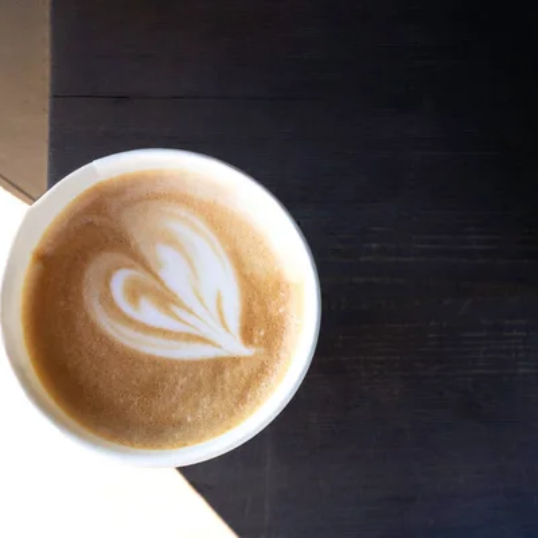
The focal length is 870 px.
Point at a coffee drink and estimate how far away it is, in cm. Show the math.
Pixel: (159, 308)
Edges: (100, 182), (221, 432)
Size in the image = sqrt((221 - 100)**2 + (432 - 182)**2) = 278 px
True size ~ 8.1 cm
Distance from the camera = focal length * true size / size in the image = 870 * 8.1 / 278 = 25.3 cm
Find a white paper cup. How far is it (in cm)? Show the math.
Pixel: (264, 219)
Edges: (8, 257), (315, 338)
Size in the image = sqrt((315 - 8)**2 + (338 - 257)**2) = 318 px
True size ~ 8.9 cm
Distance from the camera = focal length * true size / size in the image = 870 * 8.9 / 318 = 24.3 cm
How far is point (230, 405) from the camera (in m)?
0.25
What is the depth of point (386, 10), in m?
0.28
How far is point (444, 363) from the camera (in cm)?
27.3
